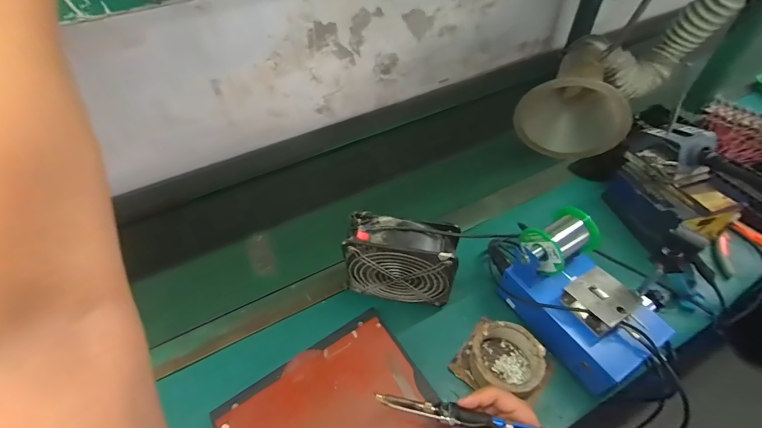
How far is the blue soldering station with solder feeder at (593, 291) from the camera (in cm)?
47.1
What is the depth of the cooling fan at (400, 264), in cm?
50.0
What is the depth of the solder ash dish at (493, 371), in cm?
46.7
